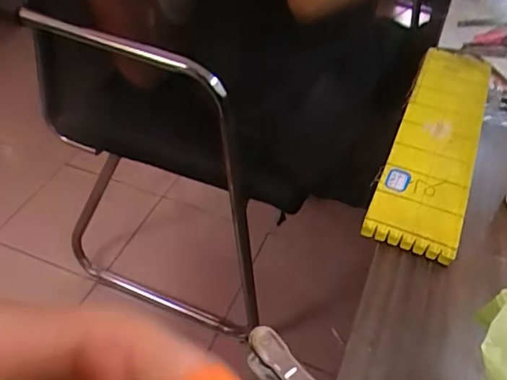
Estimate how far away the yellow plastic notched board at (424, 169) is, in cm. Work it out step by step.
Opposite edges: (475, 58), (405, 250)
True span ≈ 22.6 cm
Span in the image = √((475 − 405)² + (250 − 58)²) = 204 px
Focal length ≈ 530 px
Depth = focal length × true span / span in the image = 530 × 22.6 / 204 = 58.7 cm
